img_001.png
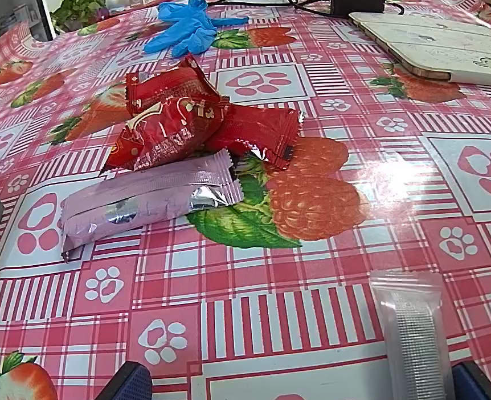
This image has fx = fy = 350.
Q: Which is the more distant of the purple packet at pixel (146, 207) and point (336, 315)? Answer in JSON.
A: {"answer": "purple packet at pixel (146, 207)"}
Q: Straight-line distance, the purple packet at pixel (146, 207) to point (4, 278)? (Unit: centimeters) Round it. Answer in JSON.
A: {"answer_cm": 9}
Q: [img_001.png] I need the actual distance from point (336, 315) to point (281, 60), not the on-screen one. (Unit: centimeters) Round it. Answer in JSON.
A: {"answer_cm": 23}
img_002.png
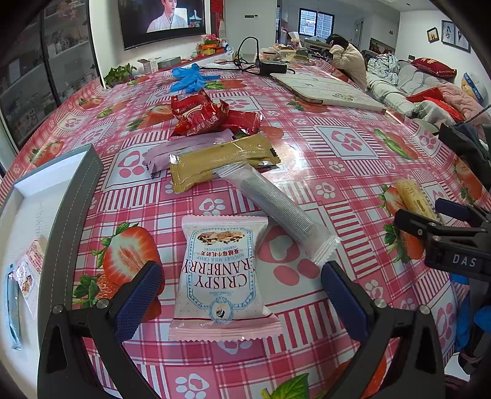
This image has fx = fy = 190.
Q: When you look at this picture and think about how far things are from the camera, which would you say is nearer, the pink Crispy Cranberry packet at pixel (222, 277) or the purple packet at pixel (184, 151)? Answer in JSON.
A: {"answer": "pink Crispy Cranberry packet"}
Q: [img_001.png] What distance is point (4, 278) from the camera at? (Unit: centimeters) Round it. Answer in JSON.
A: {"answer_cm": 15}
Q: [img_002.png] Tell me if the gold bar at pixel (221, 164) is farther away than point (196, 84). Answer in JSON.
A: {"answer": false}
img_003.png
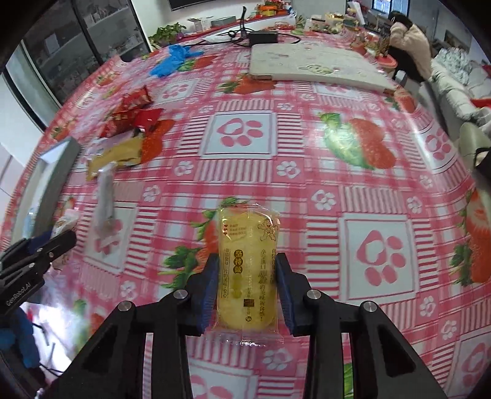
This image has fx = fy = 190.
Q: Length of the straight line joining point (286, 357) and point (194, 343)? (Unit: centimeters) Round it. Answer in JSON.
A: {"answer_cm": 6}
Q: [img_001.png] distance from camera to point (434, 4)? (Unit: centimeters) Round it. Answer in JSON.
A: {"answer_cm": 47}
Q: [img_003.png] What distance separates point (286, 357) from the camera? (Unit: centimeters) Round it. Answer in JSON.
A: {"answer_cm": 10}
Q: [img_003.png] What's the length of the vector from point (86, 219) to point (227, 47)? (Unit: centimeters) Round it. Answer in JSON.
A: {"answer_cm": 44}
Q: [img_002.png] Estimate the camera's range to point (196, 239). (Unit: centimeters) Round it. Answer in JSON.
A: {"answer_cm": 10}
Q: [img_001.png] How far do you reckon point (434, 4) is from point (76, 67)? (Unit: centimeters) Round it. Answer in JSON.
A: {"answer_cm": 55}
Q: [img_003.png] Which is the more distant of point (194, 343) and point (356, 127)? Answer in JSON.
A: {"answer": "point (356, 127)"}
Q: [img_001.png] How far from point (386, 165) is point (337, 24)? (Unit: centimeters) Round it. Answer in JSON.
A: {"answer_cm": 27}
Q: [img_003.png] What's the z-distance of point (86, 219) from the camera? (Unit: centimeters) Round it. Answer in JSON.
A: {"answer_cm": 16}
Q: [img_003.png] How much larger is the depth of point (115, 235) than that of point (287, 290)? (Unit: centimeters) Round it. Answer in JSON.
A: {"answer_cm": 7}
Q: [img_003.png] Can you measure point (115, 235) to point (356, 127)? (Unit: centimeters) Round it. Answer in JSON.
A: {"answer_cm": 27}
